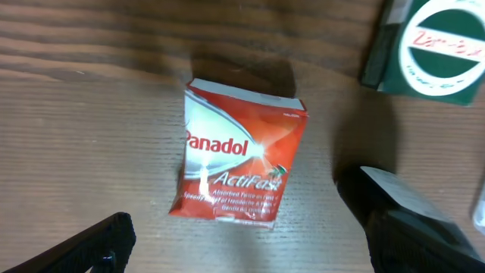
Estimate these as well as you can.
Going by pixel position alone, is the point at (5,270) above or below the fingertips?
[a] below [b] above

a

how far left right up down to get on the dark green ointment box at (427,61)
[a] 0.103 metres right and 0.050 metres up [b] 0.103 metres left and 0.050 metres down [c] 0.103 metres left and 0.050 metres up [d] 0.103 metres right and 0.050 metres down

a

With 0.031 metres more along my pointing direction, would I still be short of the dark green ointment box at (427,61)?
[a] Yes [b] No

a

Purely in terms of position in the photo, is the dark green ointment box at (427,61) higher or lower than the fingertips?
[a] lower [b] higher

b

